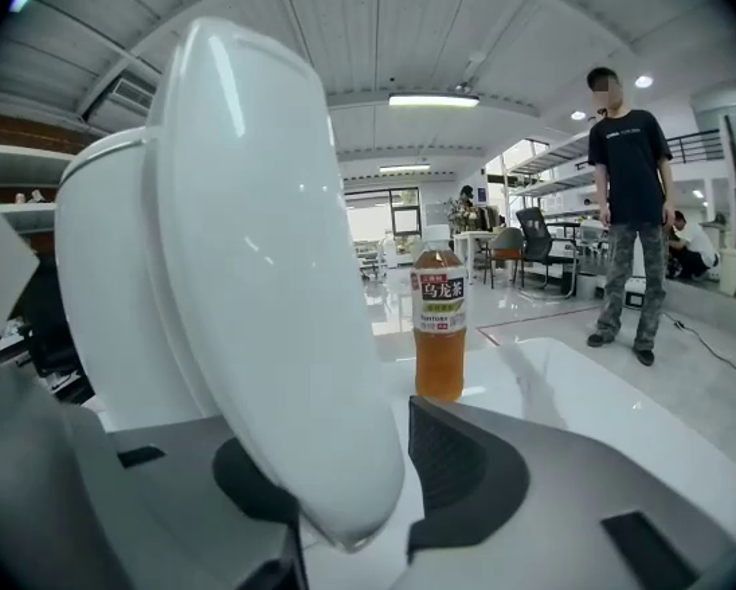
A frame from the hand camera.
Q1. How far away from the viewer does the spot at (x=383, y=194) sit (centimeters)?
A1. 506.5 cm

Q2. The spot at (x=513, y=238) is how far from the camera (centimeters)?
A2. 218.8 cm

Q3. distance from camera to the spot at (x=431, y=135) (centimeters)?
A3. 338.7 cm

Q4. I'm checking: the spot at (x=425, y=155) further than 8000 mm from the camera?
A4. nope

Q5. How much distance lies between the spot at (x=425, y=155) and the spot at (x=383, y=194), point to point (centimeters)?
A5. 149.1 cm

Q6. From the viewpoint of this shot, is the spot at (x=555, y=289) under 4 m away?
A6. yep

